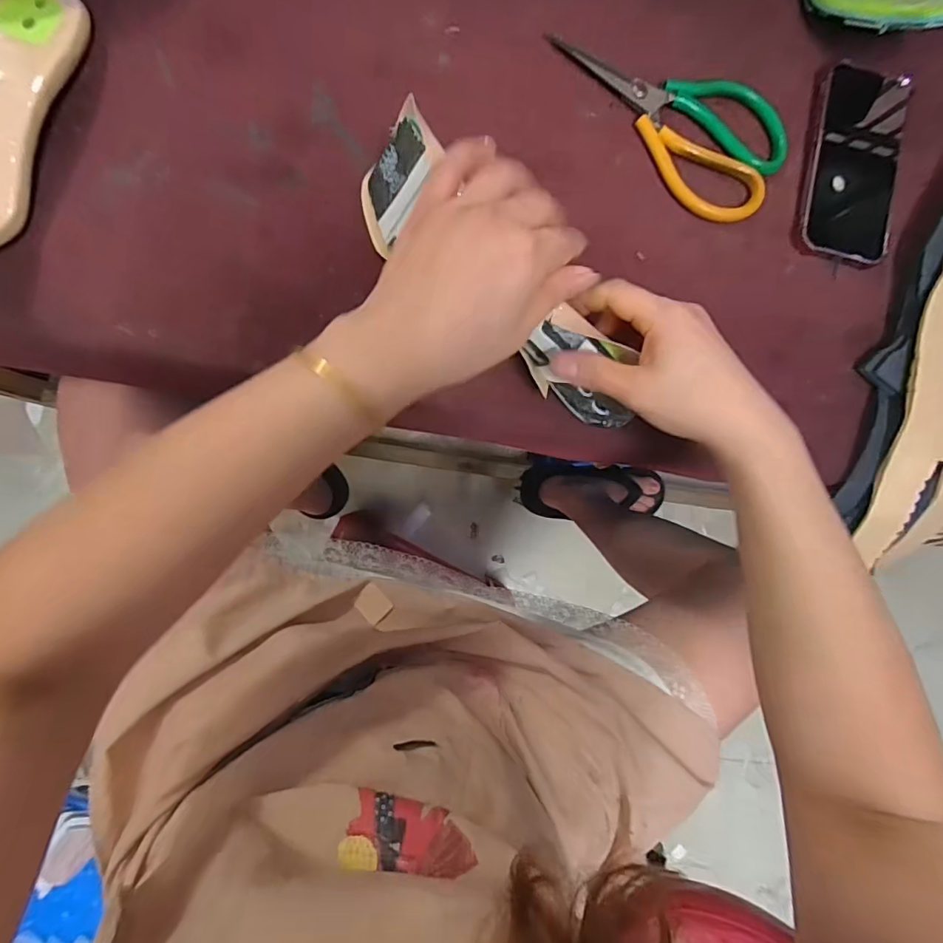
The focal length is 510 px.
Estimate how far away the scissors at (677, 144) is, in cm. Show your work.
Opposite edges: (560, 38), (707, 221)
Physical span across the line of sight ~ 17.3 cm
Span in the image = sqrt((707 - 560)**2 + (221 - 38)**2) = 235 px
Distance = focal length * physical span / span in the image = 510 * 17.3 / 235 = 37.5 cm
